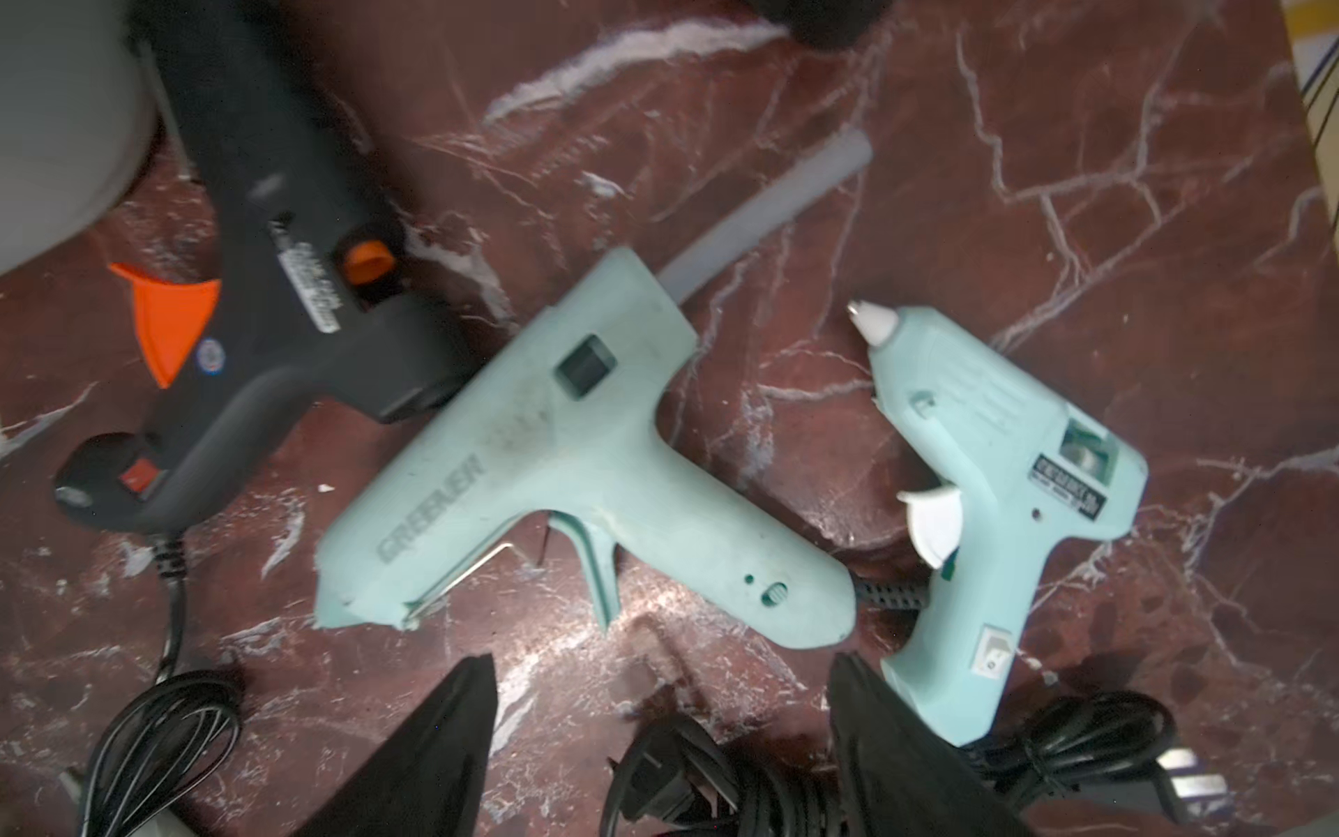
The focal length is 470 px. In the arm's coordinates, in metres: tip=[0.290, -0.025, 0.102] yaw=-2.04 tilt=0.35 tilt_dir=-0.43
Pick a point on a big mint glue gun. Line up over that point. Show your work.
Big mint glue gun: pixel (580, 465)
Going straight down, the gripper lands at: (663, 552)
Offset right in the image ≈ -0.026 m
Offset up in the image ≈ 0.028 m
Image right, in the arm's axes = (cos(yaw), sin(yaw)) = (cos(-2.04), sin(-2.04)) = (-0.452, -0.892)
Image up, in the arm's axes = (-sin(yaw), cos(yaw)) = (0.892, -0.452)
Move = offset right × image right + offset up × image up = -0.026 × (-0.452, -0.892) + 0.028 × (0.892, -0.452) = (0.037, 0.011) m
Target = tip + move = (0.290, -0.025) + (0.037, 0.011) = (0.327, -0.014) m
Length of the move = √(0.037² + 0.011²) = 0.039 m
Lined up before moving (within 0.02 m)? 0.039 ≥ 0.02, so no
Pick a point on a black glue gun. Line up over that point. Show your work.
Black glue gun: pixel (291, 305)
Going straight down, the gripper lands at: (663, 552)
Offset right in the image ≈ -0.115 m
Offset up in the image ≈ 0.074 m
Image right, in the arm's axes = (cos(yaw), sin(yaw)) = (cos(-2.04), sin(-2.04)) = (-0.452, -0.892)
Image up, in the arm's axes = (-sin(yaw), cos(yaw)) = (0.892, -0.452)
Move = offset right × image right + offset up × image up = -0.115 × (-0.452, -0.892) + 0.074 × (0.892, -0.452) = (0.118, 0.069) m
Target = tip + move = (0.290, -0.025) + (0.118, 0.069) = (0.408, 0.044) m
Length of the move = √(0.118² + 0.069²) = 0.137 m
Lined up before moving (within 0.02 m)? 0.137 ≥ 0.02, so no
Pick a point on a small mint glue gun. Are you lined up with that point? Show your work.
Small mint glue gun: pixel (1016, 472)
Going straight down, the gripper lands at: (663, 552)
Offset right in the image ≈ 0.114 m
Offset up in the image ≈ 0.027 m
Image right, in the arm's axes = (cos(yaw), sin(yaw)) = (cos(-2.04), sin(-2.04)) = (-0.452, -0.892)
Image up, in the arm's axes = (-sin(yaw), cos(yaw)) = (0.892, -0.452)
Move = offset right × image right + offset up × image up = 0.114 × (-0.452, -0.892) + 0.027 × (0.892, -0.452) = (-0.027, -0.114) m
Target = tip + move = (0.290, -0.025) + (-0.027, -0.114) = (0.263, -0.139) m
Length of the move = √((-0.027)² + (-0.114)²) = 0.117 m
Lined up (within 0.02 m)? 0.117 ≥ 0.02, so no
